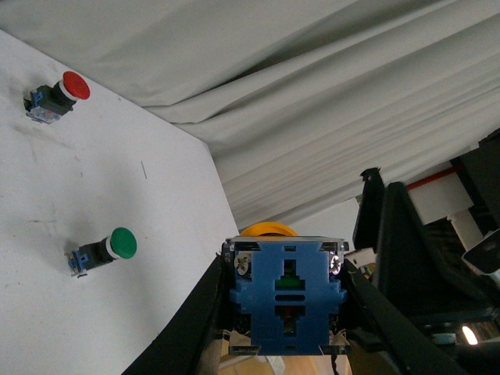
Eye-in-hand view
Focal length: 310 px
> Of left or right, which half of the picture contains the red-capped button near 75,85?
left
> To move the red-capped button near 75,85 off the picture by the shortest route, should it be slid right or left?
left
